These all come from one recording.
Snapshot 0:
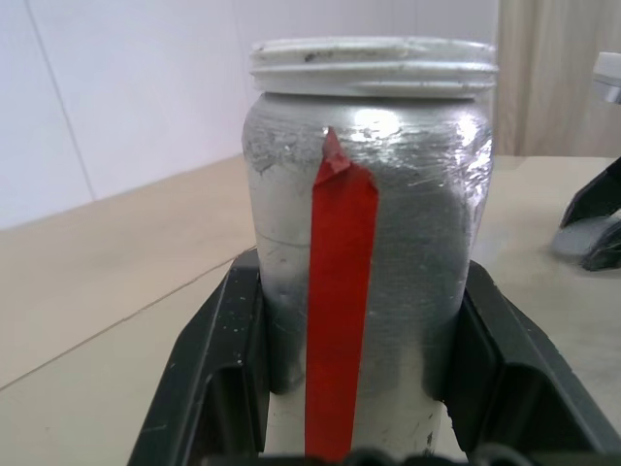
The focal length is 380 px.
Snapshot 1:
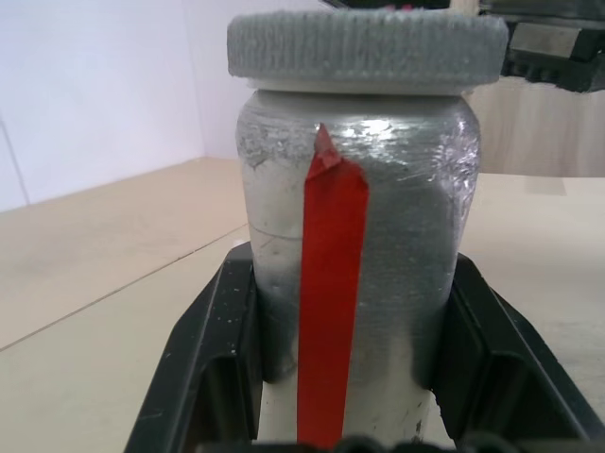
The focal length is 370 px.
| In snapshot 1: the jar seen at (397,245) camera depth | 6 cm |
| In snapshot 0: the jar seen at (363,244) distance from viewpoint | 6 cm |
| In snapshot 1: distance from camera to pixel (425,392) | 8 cm |
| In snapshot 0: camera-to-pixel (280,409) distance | 8 cm |
